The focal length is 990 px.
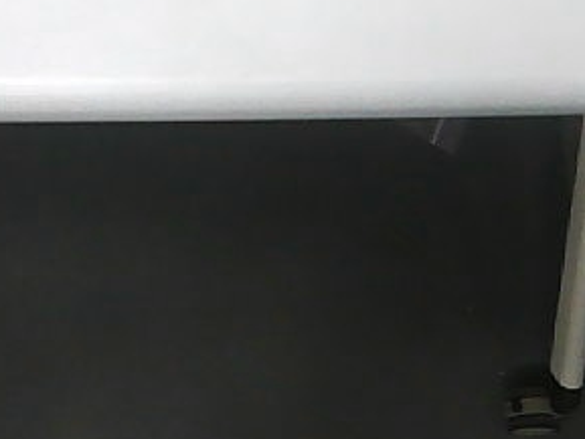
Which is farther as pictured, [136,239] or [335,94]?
[136,239]

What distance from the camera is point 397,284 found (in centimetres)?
114.9

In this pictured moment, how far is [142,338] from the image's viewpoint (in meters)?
1.104

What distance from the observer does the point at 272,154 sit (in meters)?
1.177

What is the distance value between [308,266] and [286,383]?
13.8 cm

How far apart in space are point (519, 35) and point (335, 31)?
0.078 meters

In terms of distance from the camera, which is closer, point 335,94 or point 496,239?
point 335,94

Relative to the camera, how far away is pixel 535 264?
1.173 metres

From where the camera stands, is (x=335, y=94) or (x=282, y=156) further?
(x=282, y=156)

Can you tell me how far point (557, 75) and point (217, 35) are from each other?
0.467ft

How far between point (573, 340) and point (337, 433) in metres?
0.275

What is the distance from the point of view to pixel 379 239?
1.165m

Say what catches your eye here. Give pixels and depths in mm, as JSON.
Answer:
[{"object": "table leg", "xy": [579, 274], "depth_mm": 965}]

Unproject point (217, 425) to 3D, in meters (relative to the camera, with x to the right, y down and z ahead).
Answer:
(-0.083, 0.228, 1.088)

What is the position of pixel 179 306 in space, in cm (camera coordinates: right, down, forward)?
(-12.8, 9.8, 111.6)

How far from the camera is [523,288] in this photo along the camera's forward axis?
45.80 inches

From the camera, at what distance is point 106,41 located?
410 millimetres

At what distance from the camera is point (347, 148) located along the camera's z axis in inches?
46.83
